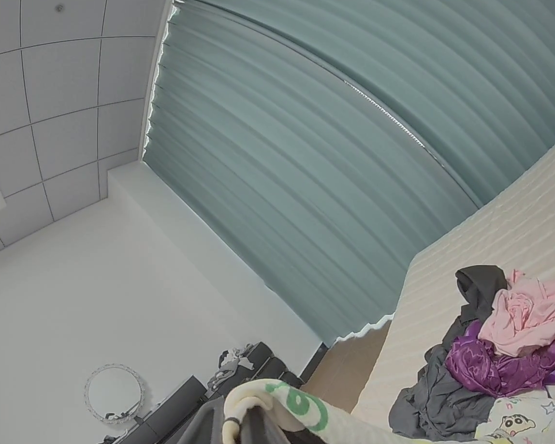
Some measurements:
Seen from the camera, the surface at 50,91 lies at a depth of 1.3m.
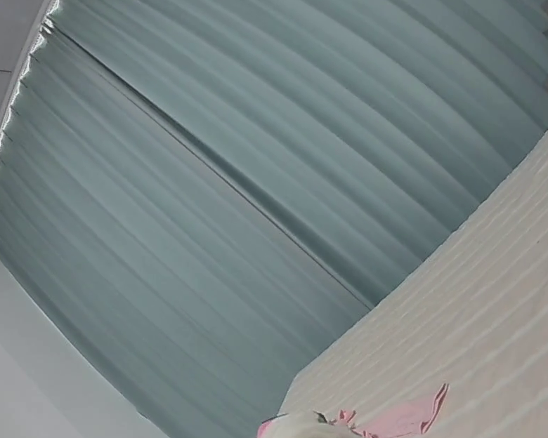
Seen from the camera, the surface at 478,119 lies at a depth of 1.4m.
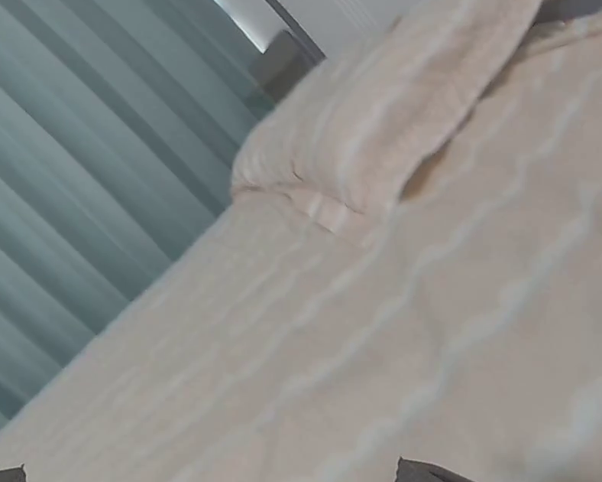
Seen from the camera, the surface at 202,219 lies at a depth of 1.3m.
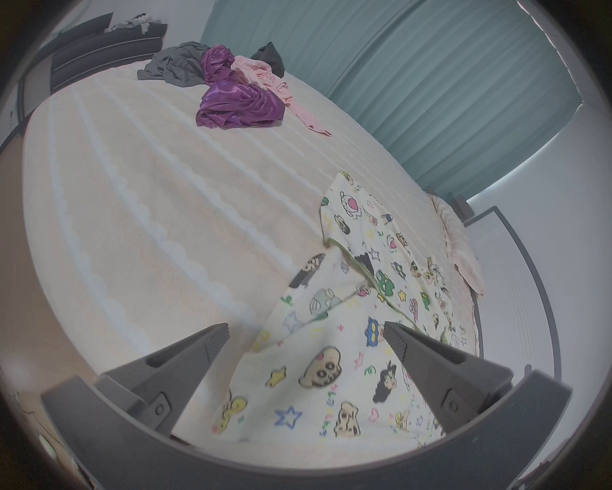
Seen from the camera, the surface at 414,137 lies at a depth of 1.1m.
